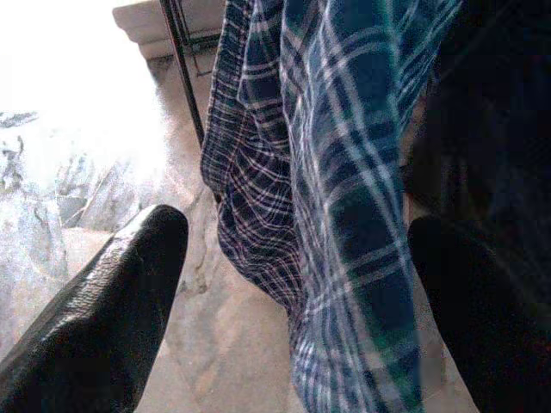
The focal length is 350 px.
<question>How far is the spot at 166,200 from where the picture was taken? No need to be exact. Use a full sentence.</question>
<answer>The spot at 166,200 sits 91 centimeters from the camera.</answer>
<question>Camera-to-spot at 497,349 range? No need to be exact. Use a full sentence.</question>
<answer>The spot at 497,349 lies at roughly 7 centimeters from the camera.</answer>
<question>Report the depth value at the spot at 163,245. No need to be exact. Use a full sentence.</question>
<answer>The photo places the spot at 163,245 at a depth of 8 centimeters.</answer>
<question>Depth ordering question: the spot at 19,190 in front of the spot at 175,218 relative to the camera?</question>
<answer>Nope.</answer>
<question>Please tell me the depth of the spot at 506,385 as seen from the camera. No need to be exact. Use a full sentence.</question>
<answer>In camera coordinates, the spot at 506,385 has a depth of 6 centimeters.</answer>
